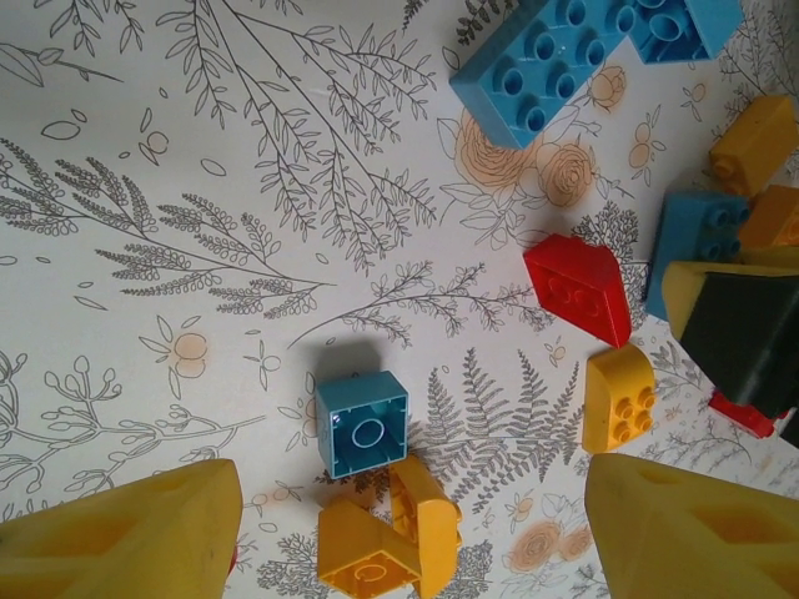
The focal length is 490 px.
Would a small leftward shift of the gripper, as seen by the wrist camera, take it away from or toward the red brick @ (x=578, y=287)?
Answer: Away from
If your eyes travel up the frame, which of the small upturned blue brick @ (x=363, y=421) or the red brick @ (x=578, y=287) is the final one they meet?
Answer: The red brick
If this photo were mirrored by mistake, on which side of the small upturned blue brick @ (x=363, y=421) would the large blue brick @ (x=549, y=64) appear, right or left?
Answer: Left
With a horizontal ruler's zero at the left edge of the photo, which has the larger reading, the red brick @ (x=578, y=287) or the small upturned blue brick @ (x=363, y=421)?
Answer: The red brick
Swinging the camera right or left: which one points it more away from the orange brick @ (x=621, y=396)?
Answer: Left
With fake shallow focus locked on the nearest part of the scene, which of the orange brick @ (x=621, y=396) or the large blue brick @ (x=549, y=64) would look crisper?
Answer: The large blue brick
